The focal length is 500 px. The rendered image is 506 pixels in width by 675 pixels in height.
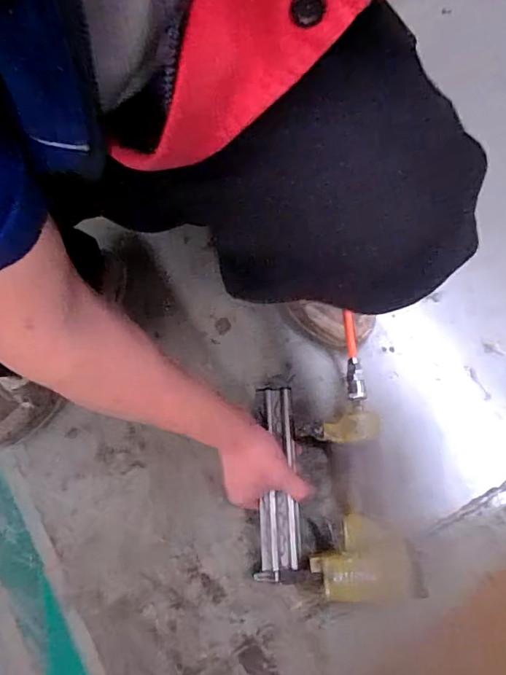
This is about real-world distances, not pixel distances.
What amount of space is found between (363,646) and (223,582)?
164 mm

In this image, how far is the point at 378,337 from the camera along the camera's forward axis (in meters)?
0.65

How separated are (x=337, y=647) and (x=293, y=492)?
0.559ft

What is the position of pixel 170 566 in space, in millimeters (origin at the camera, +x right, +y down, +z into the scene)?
(-94, 259, 564)

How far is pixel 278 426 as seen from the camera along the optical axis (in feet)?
1.88

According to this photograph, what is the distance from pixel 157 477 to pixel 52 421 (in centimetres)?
14.7

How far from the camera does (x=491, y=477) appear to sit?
1.939ft

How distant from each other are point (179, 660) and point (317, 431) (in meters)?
0.28

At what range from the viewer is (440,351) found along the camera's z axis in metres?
0.65

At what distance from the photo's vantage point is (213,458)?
61.2cm

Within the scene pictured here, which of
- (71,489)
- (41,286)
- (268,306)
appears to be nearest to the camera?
(41,286)

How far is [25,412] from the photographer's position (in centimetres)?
59.2

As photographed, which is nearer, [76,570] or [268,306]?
[76,570]

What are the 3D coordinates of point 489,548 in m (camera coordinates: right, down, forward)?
(0.268, 0.239, 0.563)

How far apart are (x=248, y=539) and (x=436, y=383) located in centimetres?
30.3

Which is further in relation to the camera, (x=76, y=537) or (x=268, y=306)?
(x=268, y=306)

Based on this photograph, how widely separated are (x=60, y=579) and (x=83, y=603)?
0.127ft

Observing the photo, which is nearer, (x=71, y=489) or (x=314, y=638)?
(x=314, y=638)

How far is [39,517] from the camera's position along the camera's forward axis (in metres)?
0.59

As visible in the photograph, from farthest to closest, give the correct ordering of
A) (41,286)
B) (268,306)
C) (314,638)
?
1. (268,306)
2. (314,638)
3. (41,286)

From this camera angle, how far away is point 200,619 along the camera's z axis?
54.7 centimetres

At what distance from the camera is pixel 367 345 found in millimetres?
645

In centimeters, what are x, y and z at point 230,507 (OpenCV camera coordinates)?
(-2.7, 20.0, 58.4)
